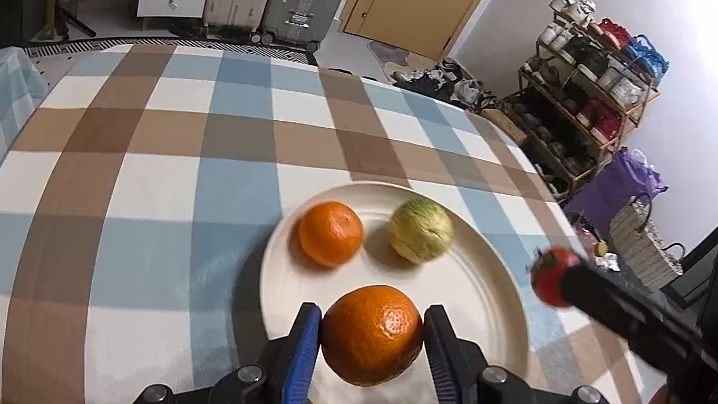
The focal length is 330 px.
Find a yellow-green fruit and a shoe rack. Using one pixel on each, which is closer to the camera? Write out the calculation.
Yellow-green fruit: pixel (420, 229), depth: about 21.3 cm
Shoe rack: pixel (592, 93), depth: about 128.5 cm
Compare the depths: 21.3 < 128.5
Closer to the camera: yellow-green fruit
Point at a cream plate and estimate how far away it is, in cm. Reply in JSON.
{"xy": [486, 288], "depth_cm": 25.6}
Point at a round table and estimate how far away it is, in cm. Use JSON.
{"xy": [170, 193], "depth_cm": 19.6}
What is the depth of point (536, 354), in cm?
24.6
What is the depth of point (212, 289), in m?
0.172
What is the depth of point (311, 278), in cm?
19.8
